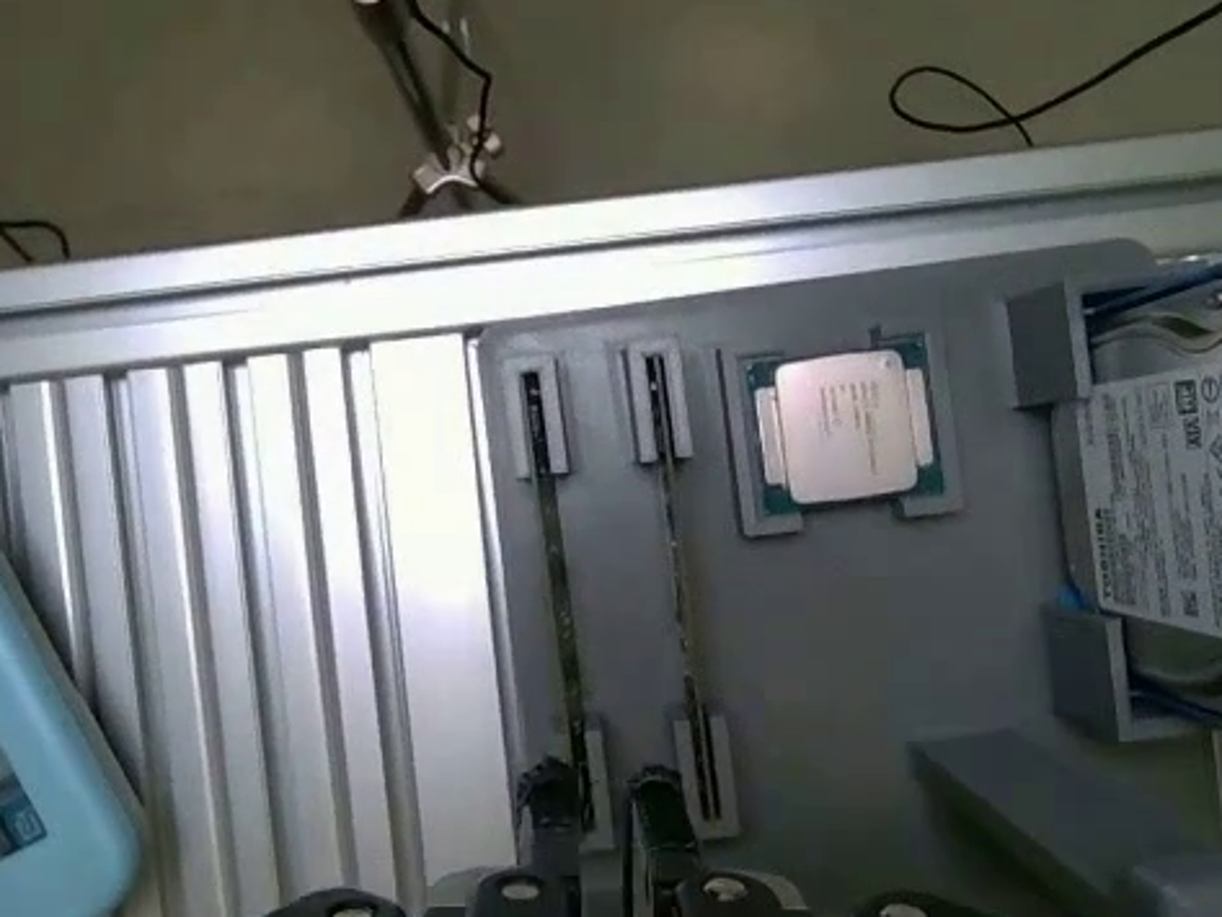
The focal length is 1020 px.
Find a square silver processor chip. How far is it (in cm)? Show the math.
Position in the image: (853, 430)
Endpoints: (760, 436), (925, 419)
Apparent span = sqrt((925 - 760)**2 + (436 - 419)**2) = 166 px
True span ~ 4.8 cm
Distance = focal length * true span / apparent span = 1020 * 4.8 / 166 = 29.5 cm
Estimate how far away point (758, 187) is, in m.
0.314
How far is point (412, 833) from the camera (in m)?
0.326
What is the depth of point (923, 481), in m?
0.296
